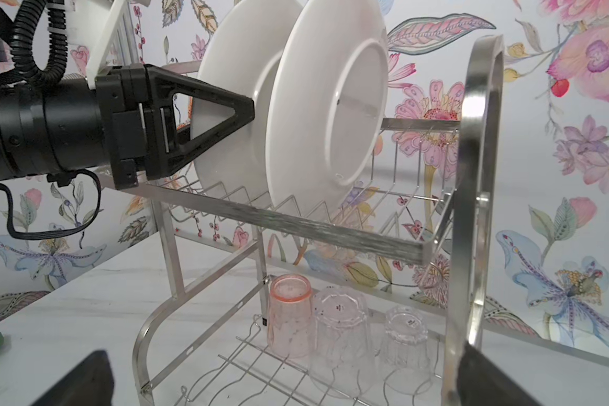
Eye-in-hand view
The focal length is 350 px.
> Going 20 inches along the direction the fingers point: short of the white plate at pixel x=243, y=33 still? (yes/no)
no
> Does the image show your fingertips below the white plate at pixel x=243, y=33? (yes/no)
yes
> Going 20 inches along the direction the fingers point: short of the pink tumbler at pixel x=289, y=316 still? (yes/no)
no
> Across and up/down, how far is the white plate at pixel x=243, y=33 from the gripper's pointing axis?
left: 1.0 inches and up: 2.0 inches
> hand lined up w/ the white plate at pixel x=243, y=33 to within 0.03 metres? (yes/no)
no
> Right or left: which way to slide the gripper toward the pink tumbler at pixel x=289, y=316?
right
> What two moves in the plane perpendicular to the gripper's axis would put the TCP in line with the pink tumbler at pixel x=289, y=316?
right: 0.6 inches and down: 10.9 inches
